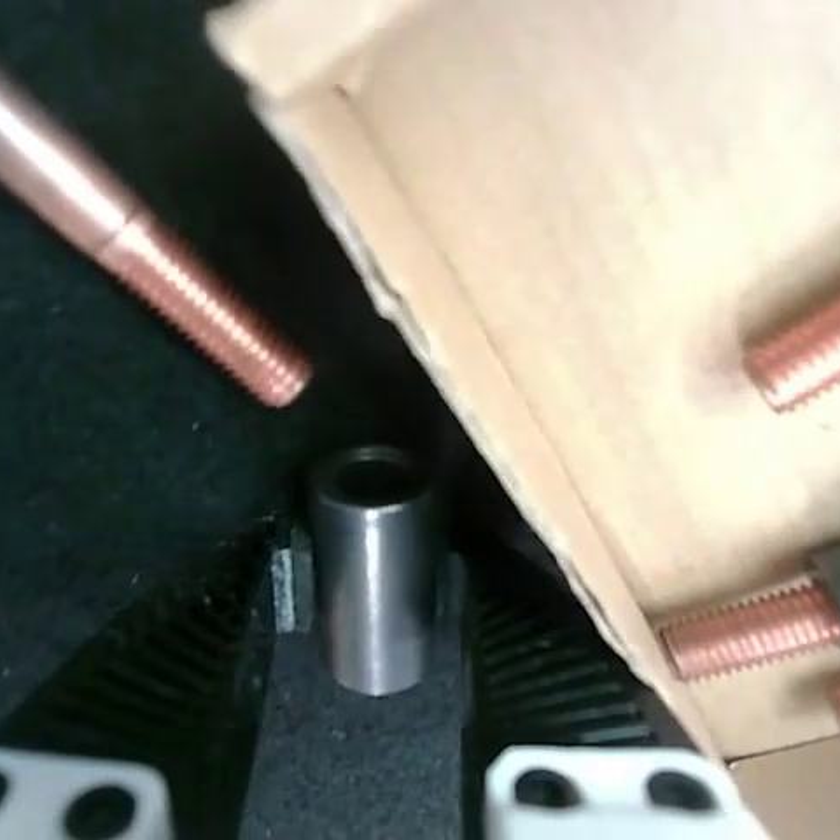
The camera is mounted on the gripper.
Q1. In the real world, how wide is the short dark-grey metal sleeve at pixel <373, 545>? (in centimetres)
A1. From the image, the width of the short dark-grey metal sleeve at pixel <373, 545> is estimated at 1.8 centimetres.

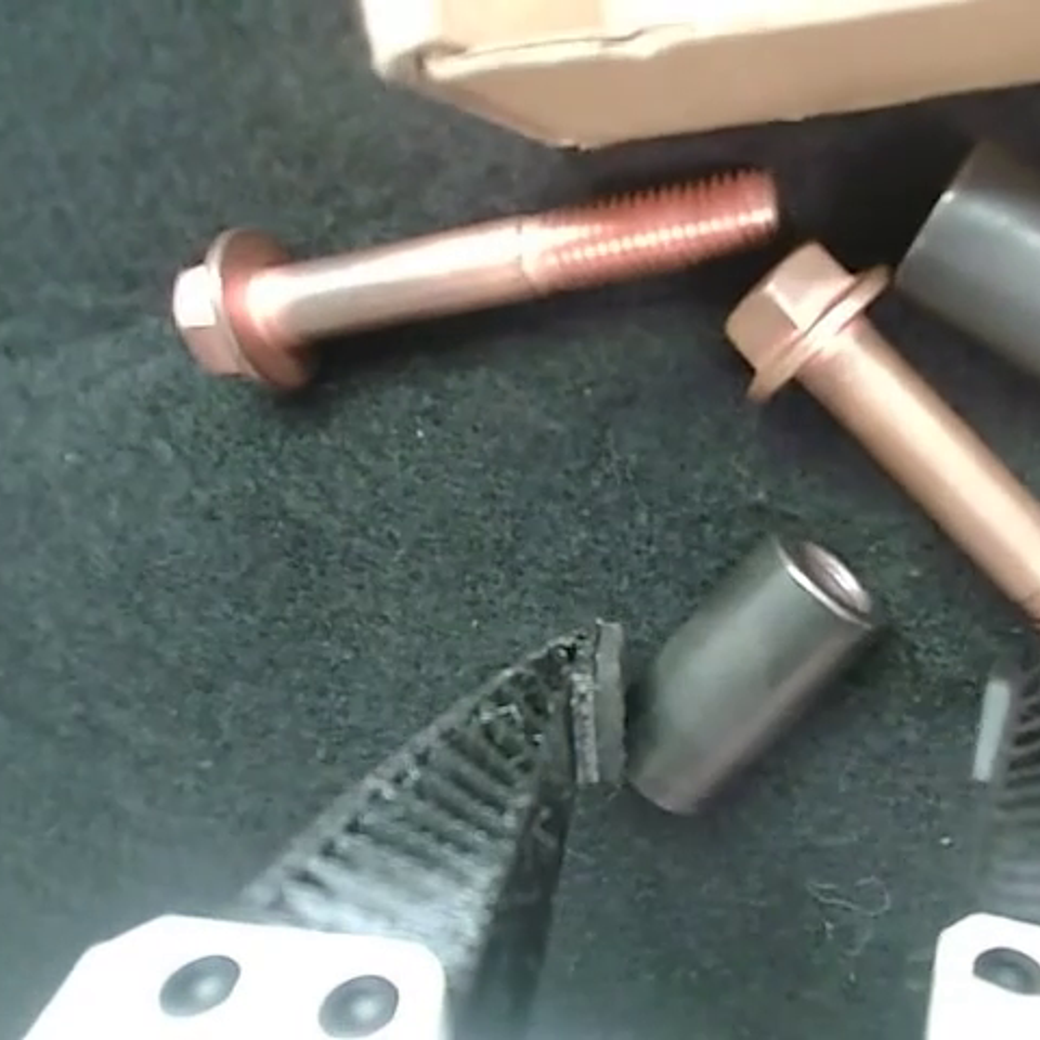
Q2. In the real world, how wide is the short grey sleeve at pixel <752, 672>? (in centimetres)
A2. From the image, the width of the short grey sleeve at pixel <752, 672> is estimated at 1.8 centimetres.

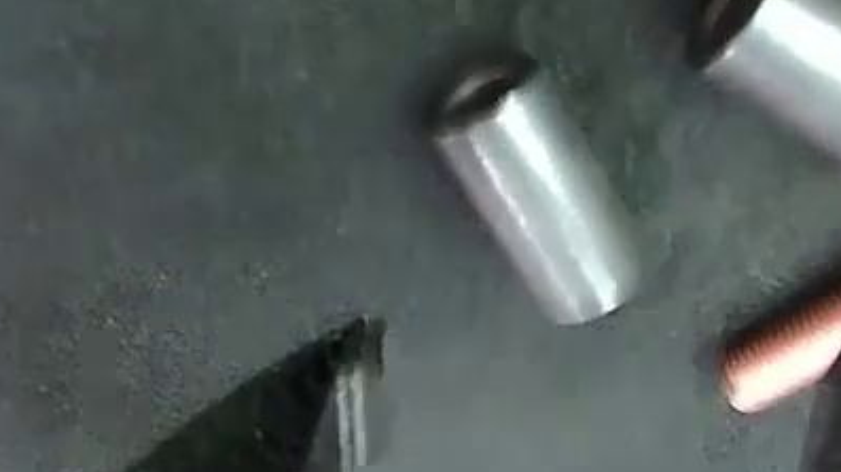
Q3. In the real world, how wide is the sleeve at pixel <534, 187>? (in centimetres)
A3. From the image, the width of the sleeve at pixel <534, 187> is estimated at 1.8 centimetres.

